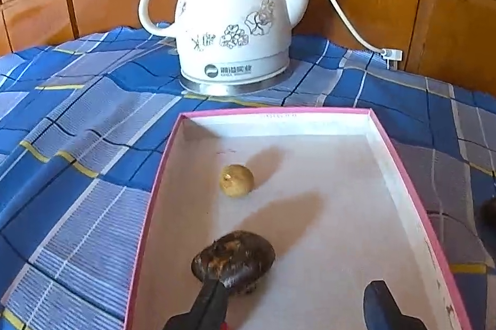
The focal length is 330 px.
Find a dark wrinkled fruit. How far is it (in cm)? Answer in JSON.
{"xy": [234, 258], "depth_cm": 18.1}
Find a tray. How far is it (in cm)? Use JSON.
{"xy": [399, 174], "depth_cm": 25.0}
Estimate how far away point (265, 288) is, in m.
0.203
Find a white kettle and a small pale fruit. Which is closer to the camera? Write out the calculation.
White kettle: pixel (232, 16), depth ≈ 31.5 cm
Small pale fruit: pixel (236, 179), depth ≈ 25.0 cm
Compare the depths: 25.0 < 31.5
Closer: small pale fruit
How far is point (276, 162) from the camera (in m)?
0.288
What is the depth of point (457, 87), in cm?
45.5
